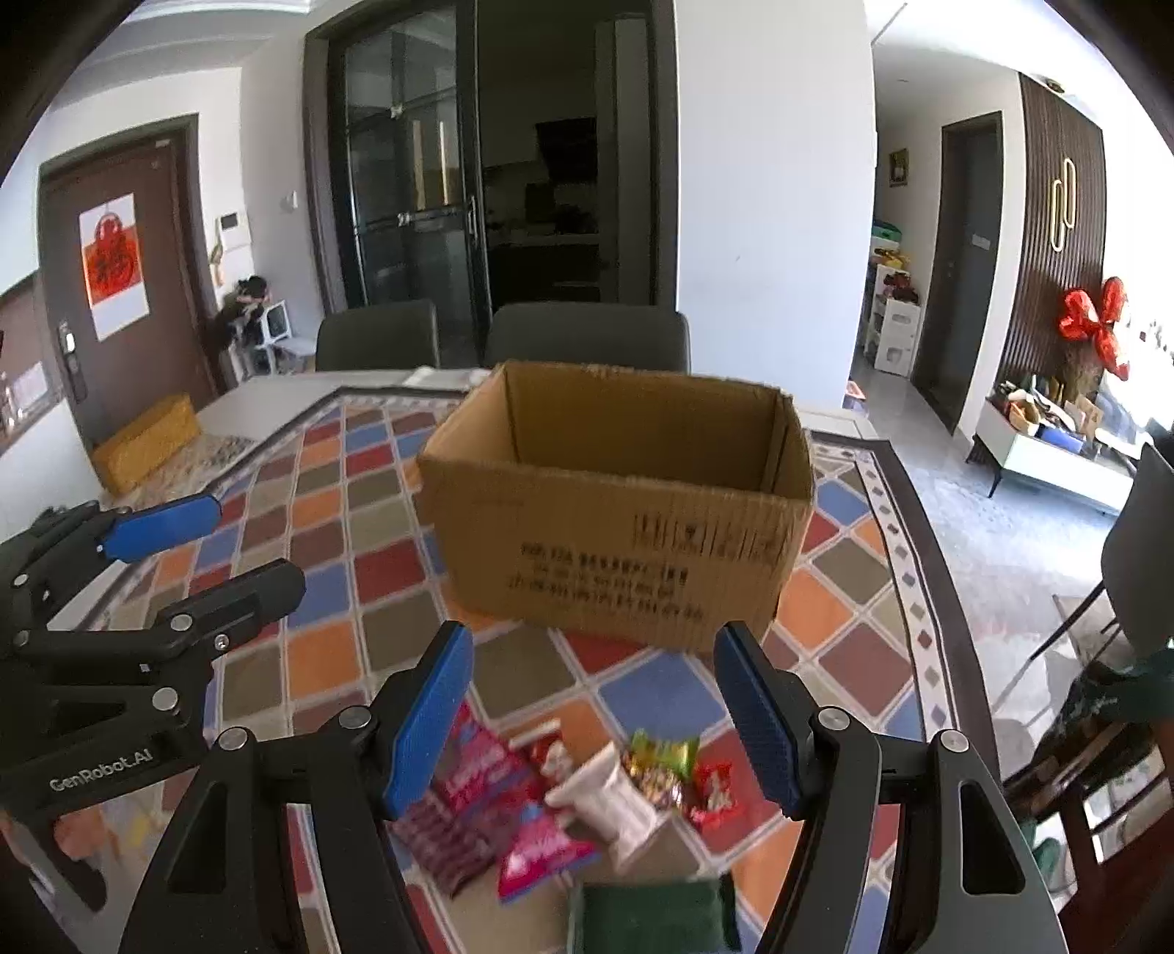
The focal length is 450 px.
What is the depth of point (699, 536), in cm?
23.6
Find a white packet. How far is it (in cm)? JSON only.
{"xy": [606, 797], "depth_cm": 20.5}
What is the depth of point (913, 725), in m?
0.240
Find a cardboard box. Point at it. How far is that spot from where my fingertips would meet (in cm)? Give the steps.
Where the fingertips would meet: pixel (597, 630), depth ≈ 12.9 cm
Cardboard box: pixel (624, 529), depth ≈ 24.7 cm
Ahead = object depth - fingertip depth = 24.7 - 12.9 = 11.8 cm
Right of the fingertips ≈ 1.6 cm
Down from the fingertips ≈ -2.4 cm
Straight-line distance = √(ahead² + right² + down²) = √(11.8² + 1.6² + (-2.4)²) = 12.1 cm
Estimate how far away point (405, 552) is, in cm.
40.7
